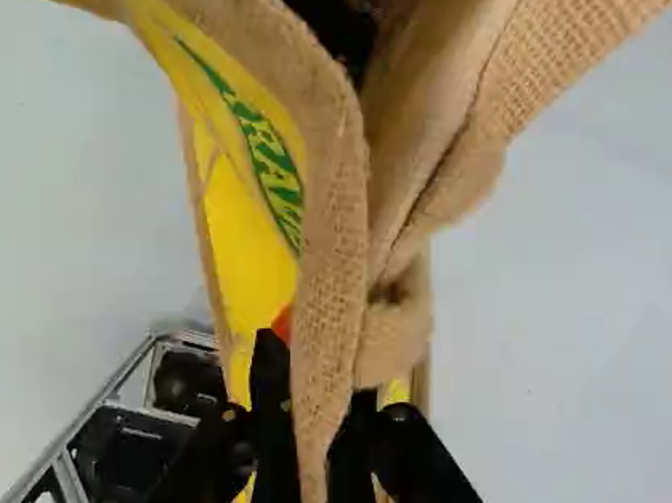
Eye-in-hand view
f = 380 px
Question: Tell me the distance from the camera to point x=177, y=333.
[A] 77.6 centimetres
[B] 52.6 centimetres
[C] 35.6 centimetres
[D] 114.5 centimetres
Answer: [A] 77.6 centimetres

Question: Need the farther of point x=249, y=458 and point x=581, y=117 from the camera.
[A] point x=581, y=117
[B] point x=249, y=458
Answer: [A] point x=581, y=117

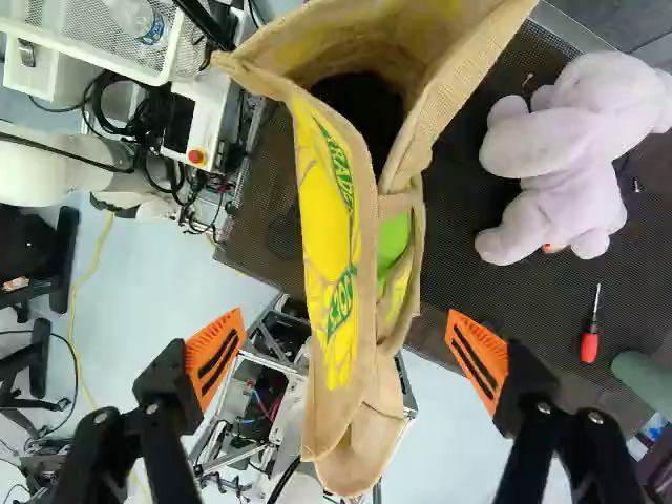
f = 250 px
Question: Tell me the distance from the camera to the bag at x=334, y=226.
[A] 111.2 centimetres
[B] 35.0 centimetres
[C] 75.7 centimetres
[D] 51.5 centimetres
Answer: [B] 35.0 centimetres

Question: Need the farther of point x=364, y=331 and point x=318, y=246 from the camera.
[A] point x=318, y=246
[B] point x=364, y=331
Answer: [A] point x=318, y=246

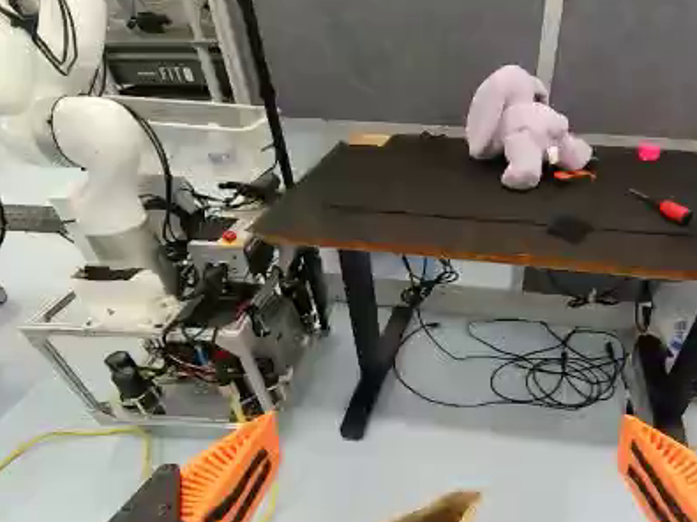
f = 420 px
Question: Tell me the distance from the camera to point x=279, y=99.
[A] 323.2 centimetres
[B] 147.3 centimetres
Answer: [B] 147.3 centimetres

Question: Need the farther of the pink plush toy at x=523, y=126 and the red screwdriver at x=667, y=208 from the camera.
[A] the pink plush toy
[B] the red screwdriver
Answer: [A] the pink plush toy

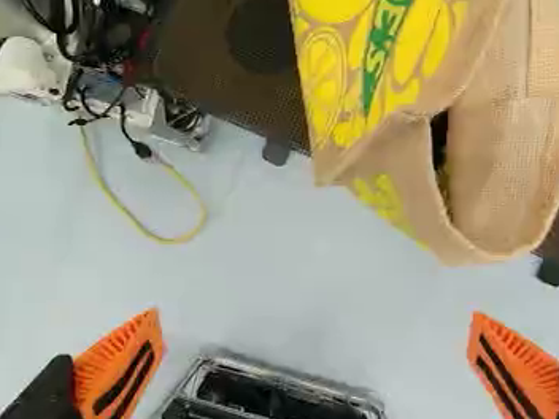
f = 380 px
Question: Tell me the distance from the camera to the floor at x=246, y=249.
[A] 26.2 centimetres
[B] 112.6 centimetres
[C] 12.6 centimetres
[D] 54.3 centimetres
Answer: [B] 112.6 centimetres

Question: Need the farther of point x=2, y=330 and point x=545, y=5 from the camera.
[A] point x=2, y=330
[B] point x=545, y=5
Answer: [A] point x=2, y=330

